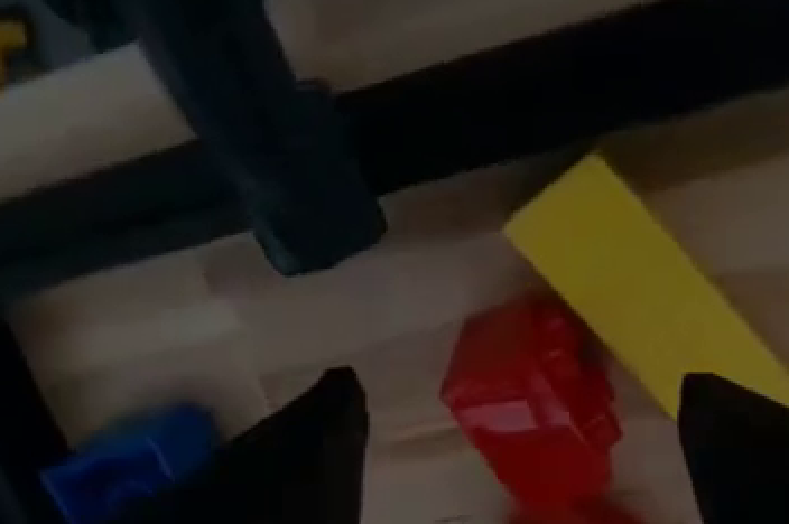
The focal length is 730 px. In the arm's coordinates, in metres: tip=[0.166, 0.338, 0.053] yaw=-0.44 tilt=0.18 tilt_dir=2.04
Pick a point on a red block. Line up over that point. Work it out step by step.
Red block: pixel (530, 401)
Spot straight below the gripper: (543, 338)
Error right in the image: about -0.002 m
Error up in the image: about -0.011 m
Image right, in the arm's axes = (cos(yaw), sin(yaw)) = (cos(-0.44), sin(-0.44)) = (0.905, -0.426)
Image up, in the arm's axes = (-sin(yaw), cos(yaw)) = (0.426, 0.905)
Move = error right * image right + error up * image up = -0.002 * (0.905, -0.426) + (-0.011) * (0.426, 0.905) = (-0.006, -0.009) m
New position = tip + move = (0.166, 0.338) + (-0.006, -0.009) = (0.160, 0.329) m
Length of the move = sqrt((-0.006)^2 + (-0.009)^2) = 0.011 m
Lined up to begin with (within 0.02 m)? 0.011 < 0.02, so yes
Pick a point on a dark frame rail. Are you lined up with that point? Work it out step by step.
Dark frame rail: pixel (444, 117)
Spot straight below the gripper: (543, 338)
Error right in the image: about -0.019 m
Error up in the image: about 0.042 m
Image right, in the arm's axes = (cos(yaw), sin(yaw)) = (cos(-0.44), sin(-0.44)) = (0.905, -0.426)
Image up, in the arm's axes = (-sin(yaw), cos(yaw)) = (0.426, 0.905)
Move = error right * image right + error up * image up = -0.019 * (0.905, -0.426) + 0.042 * (0.426, 0.905) = (0.001, 0.046) m
New position = tip + move = (0.166, 0.338) + (0.001, 0.046) = (0.167, 0.384) m
Length of the move = sqrt(0.001^2 + 0.046^2) = 0.046 m
Lined up (within 0.02 m)? 0.046 >= 0.02, so no
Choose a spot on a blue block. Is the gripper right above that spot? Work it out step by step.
Blue block: pixel (128, 466)
Spot straight below the gripper: (543, 338)
Error right in the image: about -0.093 m
Error up in the image: about -0.035 m
Image right, in the arm's axes = (cos(yaw), sin(yaw)) = (cos(-0.44), sin(-0.44)) = (0.905, -0.426)
Image up, in the arm's axes = (-sin(yaw), cos(yaw)) = (0.426, 0.905)
Move = error right * image right + error up * image up = -0.093 * (0.905, -0.426) + (-0.035) * (0.426, 0.905) = (-0.099, 0.008) m
New position = tip + move = (0.166, 0.338) + (-0.099, 0.008) = (0.067, 0.346) m
Length of the move = sqrt((-0.099)^2 + 0.008^2) = 0.099 m
Lined up (within 0.02 m)? 0.099 >= 0.02, so no
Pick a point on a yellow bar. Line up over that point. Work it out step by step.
Yellow bar: pixel (642, 289)
Spot straight below the gripper: (543, 338)
Error right in the image: about 0.019 m
Error up in the image: about 0.010 m
Image right, in the arm's axes = (cos(yaw), sin(yaw)) = (cos(-0.44), sin(-0.44)) = (0.905, -0.426)
Image up, in the arm's axes = (-sin(yaw), cos(yaw)) = (0.426, 0.905)
Move = error right * image right + error up * image up = 0.019 * (0.905, -0.426) + 0.010 * (0.426, 0.905) = (0.021, 0.001) m
New position = tip + move = (0.166, 0.338) + (0.021, 0.001) = (0.187, 0.339) m
Length of the move = sqrt(0.021^2 + 0.001^2) = 0.021 m
Lined up to begin with (within 0.02 m)? 0.021 >= 0.02, so no
